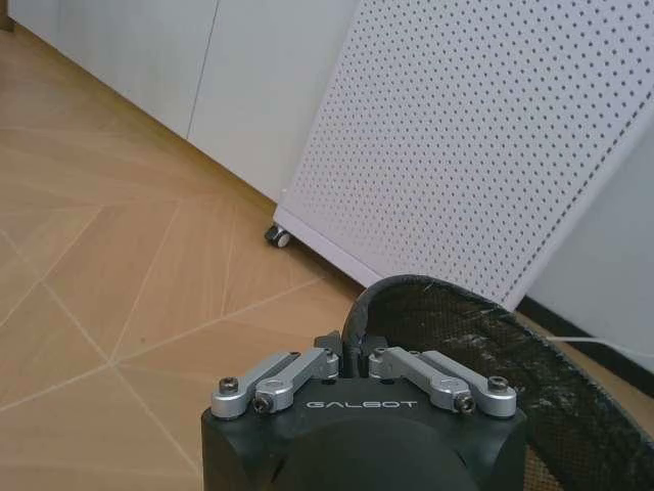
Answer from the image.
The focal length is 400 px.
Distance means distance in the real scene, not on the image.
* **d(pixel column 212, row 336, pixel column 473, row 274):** 48.0 centimeters
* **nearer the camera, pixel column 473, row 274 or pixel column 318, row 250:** pixel column 473, row 274
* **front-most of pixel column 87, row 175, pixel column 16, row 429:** pixel column 16, row 429
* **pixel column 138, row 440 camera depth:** 48.0 centimeters
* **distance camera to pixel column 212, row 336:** 66.9 centimeters
